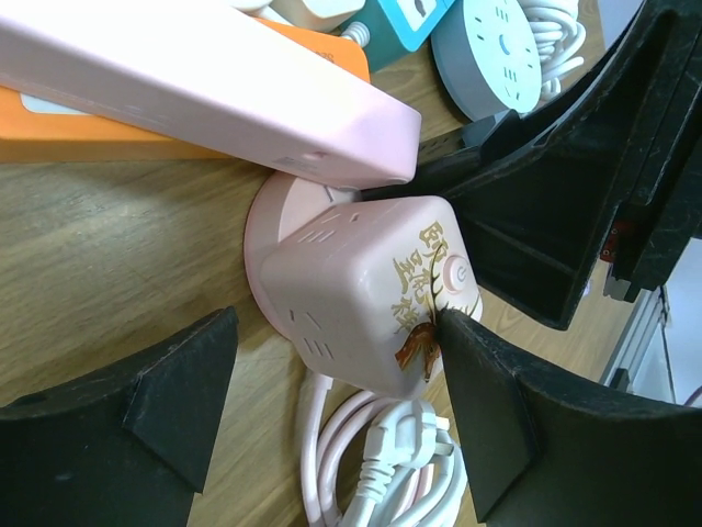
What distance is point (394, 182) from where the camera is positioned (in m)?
0.171

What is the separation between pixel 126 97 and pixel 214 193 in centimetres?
7.6

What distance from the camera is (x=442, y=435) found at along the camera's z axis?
0.660 ft

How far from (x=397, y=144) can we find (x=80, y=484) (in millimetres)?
136

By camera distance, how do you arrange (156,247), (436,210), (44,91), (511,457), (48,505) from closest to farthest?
(48,505) → (511,457) → (44,91) → (436,210) → (156,247)

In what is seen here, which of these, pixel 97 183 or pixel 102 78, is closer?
pixel 102 78

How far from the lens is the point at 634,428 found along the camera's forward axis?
47 millimetres

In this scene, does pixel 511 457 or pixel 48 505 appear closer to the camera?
pixel 48 505

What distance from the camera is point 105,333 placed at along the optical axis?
0.157 metres

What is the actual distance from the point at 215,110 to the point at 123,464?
8.7 centimetres

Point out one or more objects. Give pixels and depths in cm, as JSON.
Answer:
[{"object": "pink cube socket", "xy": [351, 280], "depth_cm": 12.9}, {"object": "white plug", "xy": [415, 439], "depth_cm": 18.4}]

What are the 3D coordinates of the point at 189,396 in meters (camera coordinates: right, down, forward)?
(-0.041, 0.032, 0.107)

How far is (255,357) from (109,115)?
0.380ft

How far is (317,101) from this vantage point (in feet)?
0.435

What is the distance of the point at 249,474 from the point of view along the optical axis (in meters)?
0.195

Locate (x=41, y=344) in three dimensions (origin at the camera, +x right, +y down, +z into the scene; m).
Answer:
(-0.106, 0.025, 0.144)

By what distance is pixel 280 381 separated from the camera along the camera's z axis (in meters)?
0.208

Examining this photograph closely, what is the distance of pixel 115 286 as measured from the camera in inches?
6.27
